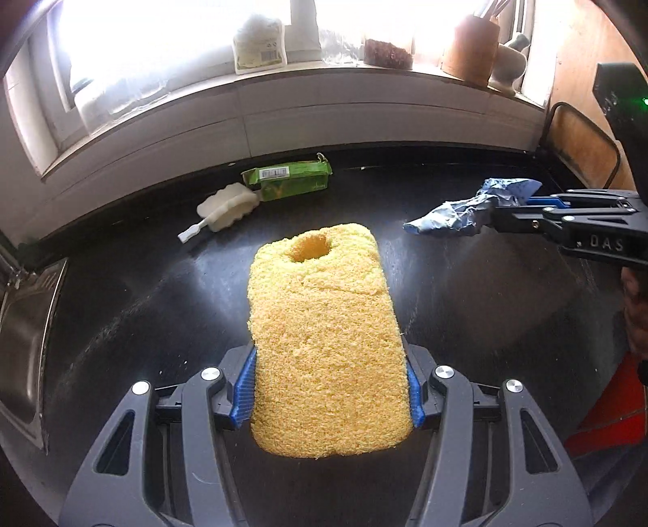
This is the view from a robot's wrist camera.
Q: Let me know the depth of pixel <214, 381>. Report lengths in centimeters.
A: 7.0 centimeters.
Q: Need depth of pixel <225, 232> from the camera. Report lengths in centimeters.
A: 31.6 centimeters.
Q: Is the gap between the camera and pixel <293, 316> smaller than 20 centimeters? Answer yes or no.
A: Yes.
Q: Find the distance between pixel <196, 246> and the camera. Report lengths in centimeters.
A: 30.4 centimeters.
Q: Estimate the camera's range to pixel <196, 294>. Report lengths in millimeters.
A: 261 millimeters.
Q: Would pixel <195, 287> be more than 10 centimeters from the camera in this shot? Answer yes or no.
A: Yes.
